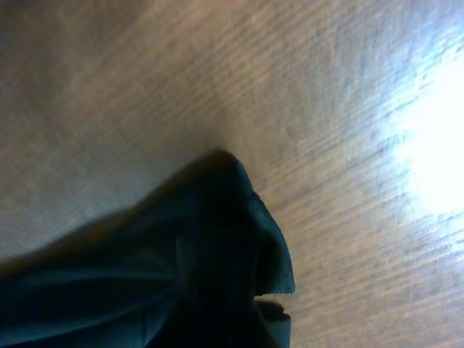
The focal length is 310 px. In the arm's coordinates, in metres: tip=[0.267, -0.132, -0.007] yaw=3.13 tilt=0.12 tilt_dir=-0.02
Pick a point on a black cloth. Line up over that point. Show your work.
Black cloth: at (158, 290)
Going straight down, the gripper lands at: (215, 281)
Error right in the picture ≈ -0.019 m
Error up in the picture ≈ -0.006 m
Picture right, in the arm's axes = (cos(yaw), sin(yaw)) = (cos(3.13), sin(3.13)) = (-1.000, 0.012)
Picture up, in the arm's axes = (-sin(yaw), cos(yaw)) = (-0.012, -1.000)
Move = error right * picture right + error up * picture up = -0.019 * (-1.000, 0.012) + (-0.006) * (-0.012, -1.000) = (0.019, 0.006) m
Target = tip + move = (0.267, -0.132) + (0.019, 0.006) = (0.286, -0.126) m
Length of the move = sqrt(0.019^2 + 0.006^2) = 0.01992 m
Lined up to begin with (within 0.02 m)? 0.01992 < 0.02, so yes
